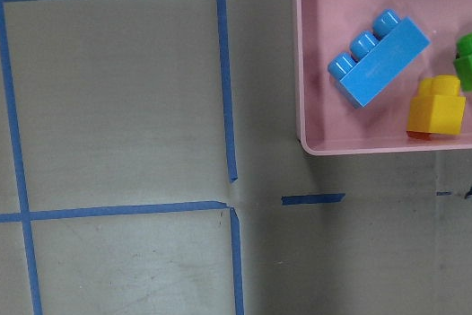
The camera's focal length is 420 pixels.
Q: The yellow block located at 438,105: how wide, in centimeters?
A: 5.7
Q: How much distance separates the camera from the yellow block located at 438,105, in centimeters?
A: 41.0
